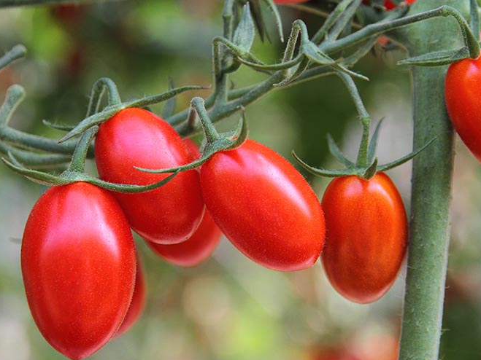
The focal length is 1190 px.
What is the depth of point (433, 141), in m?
0.274
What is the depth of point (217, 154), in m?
0.274
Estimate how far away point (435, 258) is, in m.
0.275
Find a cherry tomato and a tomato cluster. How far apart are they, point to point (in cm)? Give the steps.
Cherry tomato: at (78, 267), depth ≈ 26.4 cm
Tomato cluster: at (193, 227), depth ≈ 27.8 cm
Offset across the image ≈ 2.7 cm
Depth offset = 27.8 - 26.4 = 1.4 cm
Distance = √(offset across the image² + depth offset²) = √(2.7² + 1.4²) = 3.0 cm
